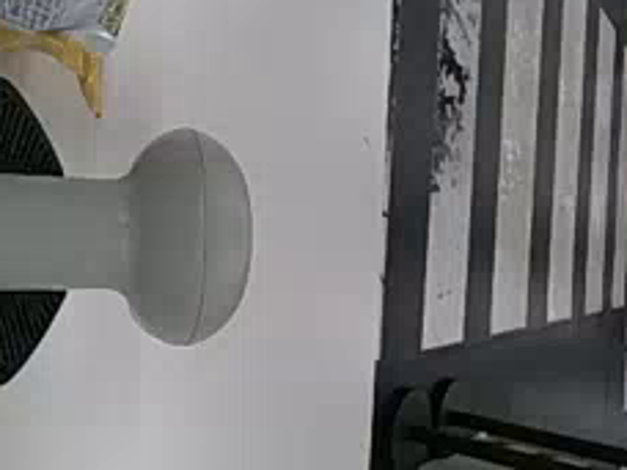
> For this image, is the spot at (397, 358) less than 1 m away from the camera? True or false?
False.
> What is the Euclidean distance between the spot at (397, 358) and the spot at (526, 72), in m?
1.86 m.
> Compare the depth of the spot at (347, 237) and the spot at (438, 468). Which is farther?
The spot at (438, 468).
